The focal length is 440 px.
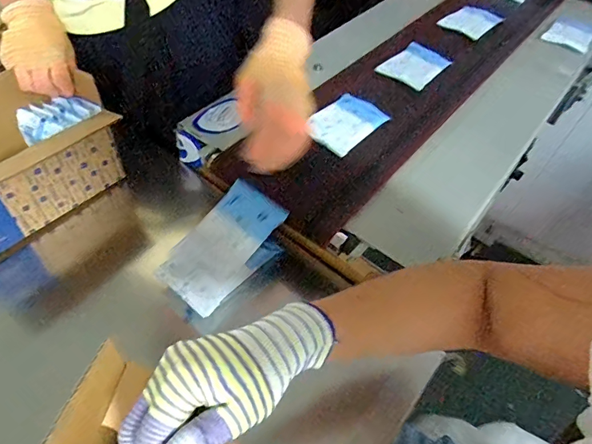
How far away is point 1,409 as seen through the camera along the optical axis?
927mm

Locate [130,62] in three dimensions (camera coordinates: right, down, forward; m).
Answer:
(-0.252, -0.243, 0.654)

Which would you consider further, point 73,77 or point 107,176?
point 107,176

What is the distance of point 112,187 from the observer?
660 millimetres

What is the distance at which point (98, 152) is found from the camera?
59.4cm

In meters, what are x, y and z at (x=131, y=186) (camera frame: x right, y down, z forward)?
(-0.298, -0.065, 0.778)

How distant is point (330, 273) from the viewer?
0.609 m

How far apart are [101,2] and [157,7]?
0.231ft

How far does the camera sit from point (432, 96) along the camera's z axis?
78.5cm

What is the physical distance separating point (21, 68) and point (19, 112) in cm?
6.2

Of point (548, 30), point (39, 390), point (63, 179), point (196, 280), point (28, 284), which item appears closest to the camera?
point (196, 280)

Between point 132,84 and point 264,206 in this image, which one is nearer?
point 264,206

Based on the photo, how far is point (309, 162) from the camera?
0.578m

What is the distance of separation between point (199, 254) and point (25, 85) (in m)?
0.310

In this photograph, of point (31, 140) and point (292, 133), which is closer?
point (292, 133)

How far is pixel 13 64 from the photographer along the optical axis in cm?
53.8

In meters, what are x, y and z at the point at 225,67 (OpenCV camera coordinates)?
(-0.106, -0.232, 0.648)

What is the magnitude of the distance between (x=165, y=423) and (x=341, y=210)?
1.289 ft

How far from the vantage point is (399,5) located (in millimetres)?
1048

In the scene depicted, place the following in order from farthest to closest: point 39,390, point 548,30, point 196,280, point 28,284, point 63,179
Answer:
1. point 39,390
2. point 548,30
3. point 28,284
4. point 63,179
5. point 196,280

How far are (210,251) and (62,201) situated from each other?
23.6 cm

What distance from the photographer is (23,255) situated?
0.621 m

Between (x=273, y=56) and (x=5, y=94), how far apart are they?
359 millimetres
